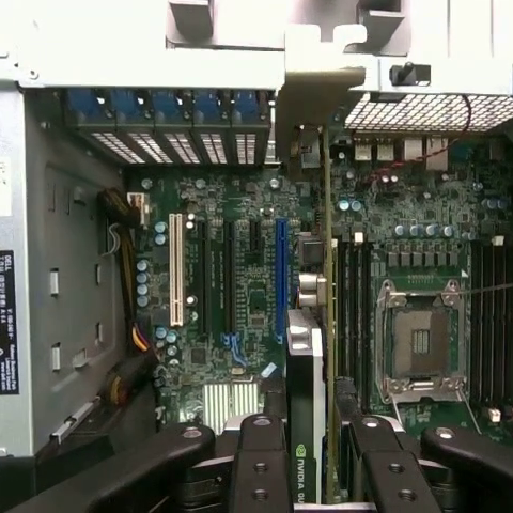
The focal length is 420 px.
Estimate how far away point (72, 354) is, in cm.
23.3
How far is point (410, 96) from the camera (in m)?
0.241
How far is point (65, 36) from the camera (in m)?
0.342
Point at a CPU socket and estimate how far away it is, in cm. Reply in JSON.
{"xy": [420, 362], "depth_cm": 34.9}
